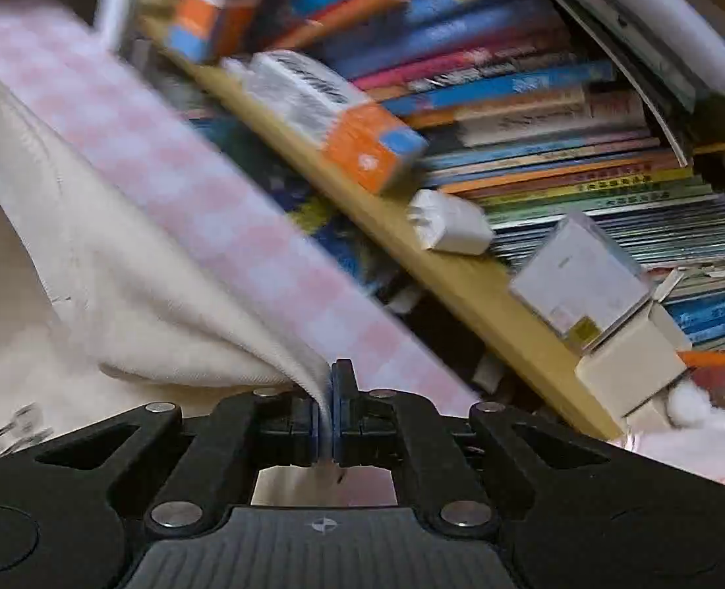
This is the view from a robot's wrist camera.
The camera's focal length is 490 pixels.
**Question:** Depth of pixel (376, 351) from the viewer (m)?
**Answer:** Approximately 0.31 m.

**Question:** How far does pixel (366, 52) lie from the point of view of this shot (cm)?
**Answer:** Its depth is about 36 cm.

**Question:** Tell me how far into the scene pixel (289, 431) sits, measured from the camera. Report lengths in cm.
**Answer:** Its depth is about 9 cm.

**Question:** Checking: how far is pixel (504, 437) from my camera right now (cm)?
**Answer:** Estimated at 8 cm.

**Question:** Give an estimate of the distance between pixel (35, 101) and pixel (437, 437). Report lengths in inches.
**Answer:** Best guess: 16 in.

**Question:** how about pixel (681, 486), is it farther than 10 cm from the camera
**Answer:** No

